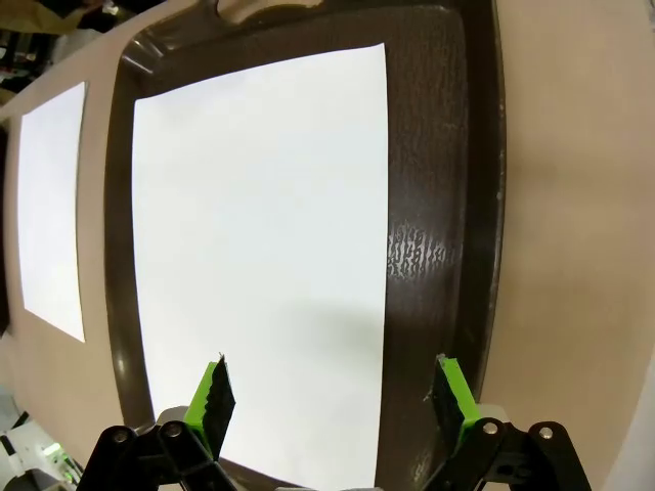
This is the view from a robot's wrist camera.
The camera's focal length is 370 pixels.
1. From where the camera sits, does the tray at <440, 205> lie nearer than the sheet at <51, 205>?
Yep.
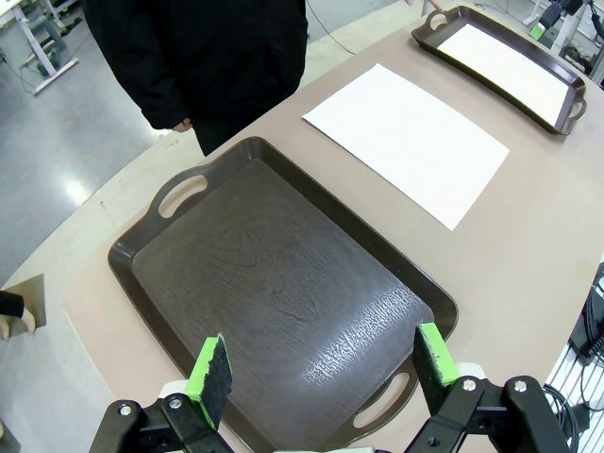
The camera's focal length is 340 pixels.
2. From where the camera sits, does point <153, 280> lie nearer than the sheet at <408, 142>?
Yep.
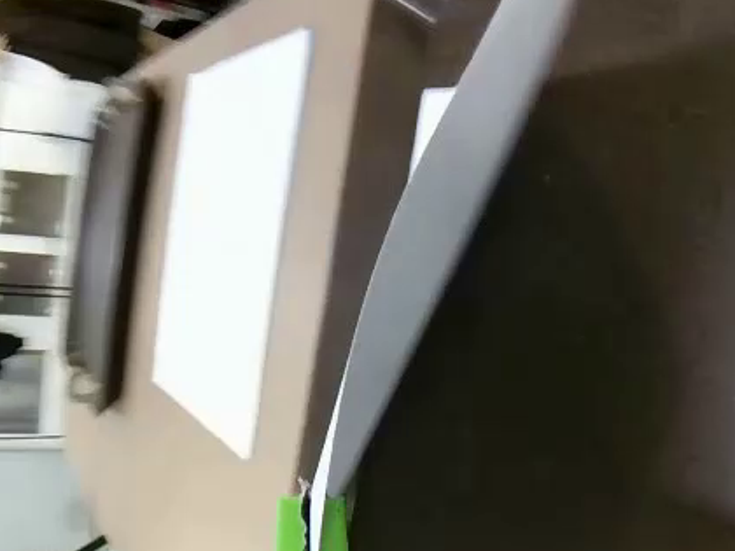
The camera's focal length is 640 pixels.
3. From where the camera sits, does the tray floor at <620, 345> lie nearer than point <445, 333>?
Yep.
